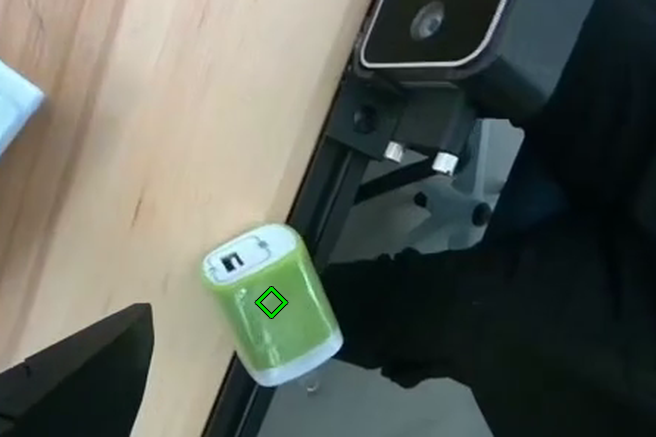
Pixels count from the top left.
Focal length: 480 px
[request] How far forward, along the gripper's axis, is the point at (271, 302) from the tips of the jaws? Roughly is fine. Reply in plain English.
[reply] The forward offset of the point at (271, 302) from the gripper's fingertips along the tool axis is 13mm.
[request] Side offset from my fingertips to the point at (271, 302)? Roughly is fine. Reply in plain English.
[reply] The arm's lateral step to align the jaws with the point at (271, 302) is 8mm left.
